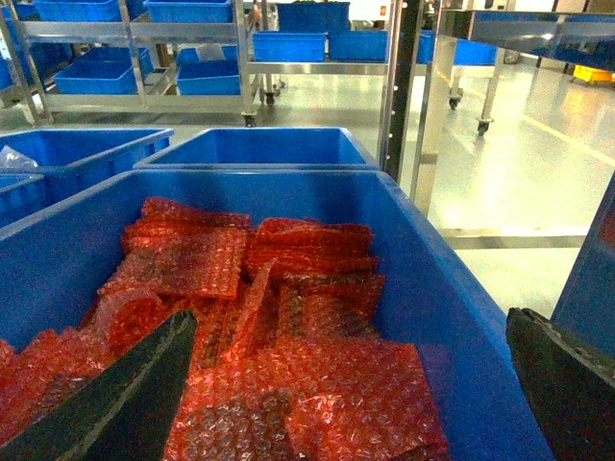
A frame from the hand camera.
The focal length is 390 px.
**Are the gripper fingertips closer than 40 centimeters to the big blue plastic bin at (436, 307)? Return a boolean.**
true

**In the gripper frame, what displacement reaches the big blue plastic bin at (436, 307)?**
right: 7.0 centimeters, down: 9.5 centimeters, forward: 12.2 centimeters

